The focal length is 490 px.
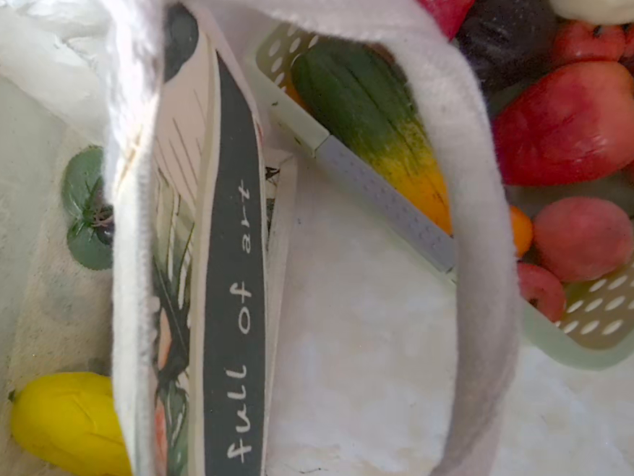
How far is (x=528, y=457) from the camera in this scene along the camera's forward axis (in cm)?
30.8

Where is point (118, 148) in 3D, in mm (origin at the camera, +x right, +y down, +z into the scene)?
(-31, -13, 71)

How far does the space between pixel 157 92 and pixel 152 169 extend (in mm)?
11

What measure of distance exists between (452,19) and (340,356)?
18.0 centimetres

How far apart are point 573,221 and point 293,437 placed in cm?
18.0

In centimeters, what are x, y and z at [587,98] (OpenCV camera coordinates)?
(12.3, -6.4, 29.2)

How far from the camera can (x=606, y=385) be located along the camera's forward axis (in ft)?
1.04

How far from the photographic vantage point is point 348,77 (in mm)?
284

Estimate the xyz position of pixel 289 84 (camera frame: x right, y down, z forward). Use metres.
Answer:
(-0.019, -0.088, 0.306)

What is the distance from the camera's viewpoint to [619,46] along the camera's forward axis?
1.044 feet

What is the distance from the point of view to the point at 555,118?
0.29 metres

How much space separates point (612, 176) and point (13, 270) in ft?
1.08

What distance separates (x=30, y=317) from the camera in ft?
0.78

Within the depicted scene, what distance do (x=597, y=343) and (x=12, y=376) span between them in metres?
0.27

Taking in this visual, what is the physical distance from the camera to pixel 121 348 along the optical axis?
0.07 m

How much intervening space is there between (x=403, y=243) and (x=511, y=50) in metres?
0.11

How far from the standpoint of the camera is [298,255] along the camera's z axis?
324 millimetres

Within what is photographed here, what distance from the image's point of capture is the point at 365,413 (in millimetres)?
308
